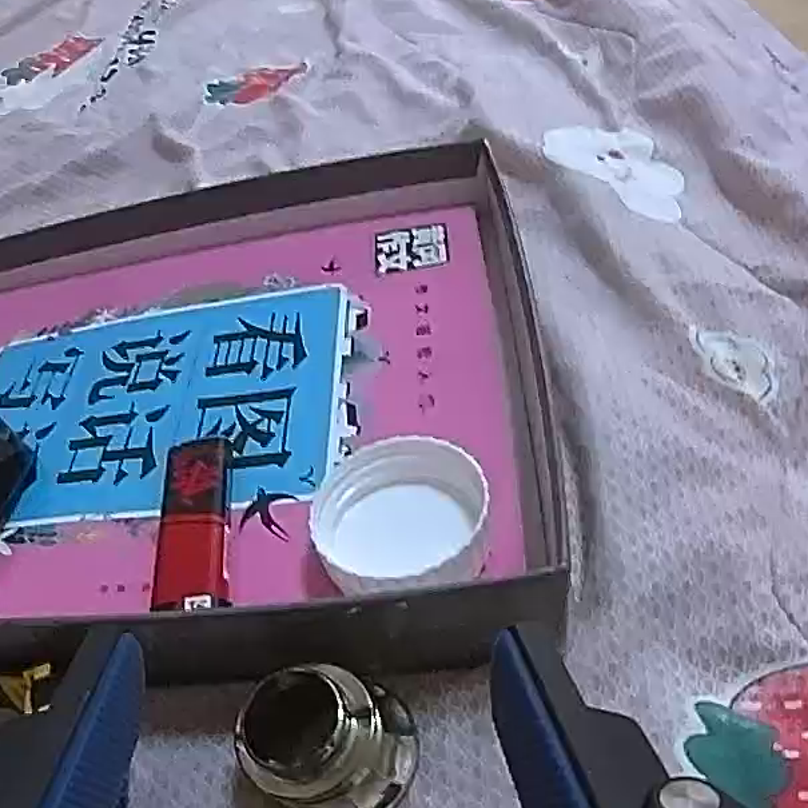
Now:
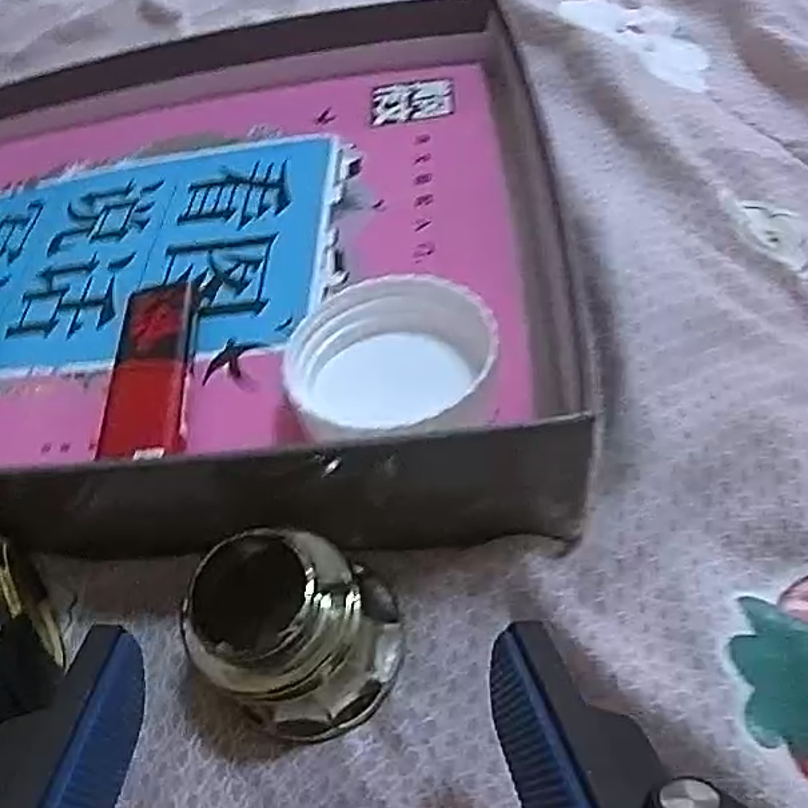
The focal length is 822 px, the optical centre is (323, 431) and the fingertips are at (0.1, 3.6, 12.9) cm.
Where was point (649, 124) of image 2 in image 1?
[625, 265]
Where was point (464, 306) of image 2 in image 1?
[462, 463]
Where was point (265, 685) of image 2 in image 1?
[306, 792]
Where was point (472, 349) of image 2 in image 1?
[469, 500]
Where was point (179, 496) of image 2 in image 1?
[227, 638]
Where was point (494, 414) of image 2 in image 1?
[488, 559]
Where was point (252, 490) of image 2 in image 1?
[289, 633]
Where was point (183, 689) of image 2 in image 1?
[235, 794]
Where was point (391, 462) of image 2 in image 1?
[404, 604]
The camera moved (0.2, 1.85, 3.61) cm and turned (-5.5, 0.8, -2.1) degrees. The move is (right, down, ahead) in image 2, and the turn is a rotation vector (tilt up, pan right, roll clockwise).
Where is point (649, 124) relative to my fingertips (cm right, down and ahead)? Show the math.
Same point in image 1: (625, 265)
Lens distortion: too large to triangulate
Depth ≈ 25.3 cm
Right of the camera ≈ 11.2 cm
Down from the camera ≈ -10.6 cm
From the fingertips = (right, down, depth) - fingertips = (11.2, -10.6, 25.3) - (0.1, 3.6, 12.9) = (11.1, -14.2, 12.4) cm
Between the fingers? no
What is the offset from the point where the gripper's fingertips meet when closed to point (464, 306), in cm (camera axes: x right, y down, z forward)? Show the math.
Same point in image 1: (462, 463)
Lens distortion: small
Without the rotation = (462, 463) rotated by (5.5, -0.8, 2.1) degrees = (450, 389)
Shift in y = 389 - 306 = 83 px
Pixels from centre = 389 - 431 = -42 px
Depth = (focal length · move down - pixels from centre · move ahead) / shift = (822 · 1.85 - (-42) · 3.61) / 83 = (1520.7 - (-151.62)) / 83 = 1672.32 / 83 = 20.1 cm
Right of the camera = (x - centre x) · depth / focal length = (464 - 323) · 20.1 / 822 = 3.4 cm
Down from the camera = (y - centre y) · depth / focal length = (306 - 431) · 20.1 / 822 = -3.1 cm
From the fingertips = (right, down, depth) - fingertips = (3.4, -3.1, 20.1) - (0.1, 3.6, 12.9) = (3.3, -6.7, 7.2) cm
Between the fingers? no
